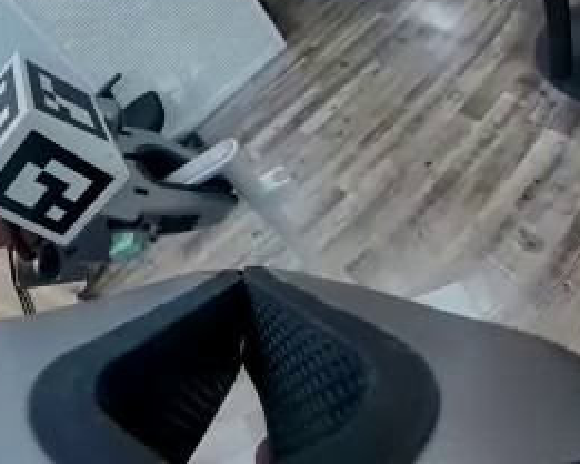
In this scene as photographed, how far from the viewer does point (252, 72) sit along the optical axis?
199.0 centimetres

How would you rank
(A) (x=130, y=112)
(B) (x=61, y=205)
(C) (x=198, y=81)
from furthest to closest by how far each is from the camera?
(C) (x=198, y=81) > (A) (x=130, y=112) > (B) (x=61, y=205)

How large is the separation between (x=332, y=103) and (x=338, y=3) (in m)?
1.030

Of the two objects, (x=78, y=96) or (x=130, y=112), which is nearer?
(x=78, y=96)

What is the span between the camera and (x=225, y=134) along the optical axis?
6.039ft

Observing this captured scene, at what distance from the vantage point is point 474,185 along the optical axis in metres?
0.976

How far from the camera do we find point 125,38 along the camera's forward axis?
1.521 meters

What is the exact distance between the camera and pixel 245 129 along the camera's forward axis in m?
1.754

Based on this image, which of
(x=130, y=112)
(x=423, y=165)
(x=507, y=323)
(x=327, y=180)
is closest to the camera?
(x=507, y=323)

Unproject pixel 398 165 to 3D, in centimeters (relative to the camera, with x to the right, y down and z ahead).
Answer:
(38.1, -21.4, 115.3)

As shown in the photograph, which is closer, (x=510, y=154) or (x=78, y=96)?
(x=78, y=96)

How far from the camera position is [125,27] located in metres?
1.483

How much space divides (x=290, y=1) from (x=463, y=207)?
2358mm

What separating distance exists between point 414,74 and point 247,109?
971 mm

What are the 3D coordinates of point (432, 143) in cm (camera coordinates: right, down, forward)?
(49.8, -27.9, 111.5)

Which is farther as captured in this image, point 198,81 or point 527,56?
point 198,81

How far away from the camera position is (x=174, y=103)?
1891mm

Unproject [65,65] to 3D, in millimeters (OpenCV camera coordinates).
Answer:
(-1269, -849, 1466)

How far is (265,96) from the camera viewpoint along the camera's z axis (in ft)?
5.935

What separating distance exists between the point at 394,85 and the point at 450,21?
0.454 meters

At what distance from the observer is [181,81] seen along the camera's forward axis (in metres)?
1.824

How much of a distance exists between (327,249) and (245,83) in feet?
4.527

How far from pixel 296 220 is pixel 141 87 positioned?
4.207 feet
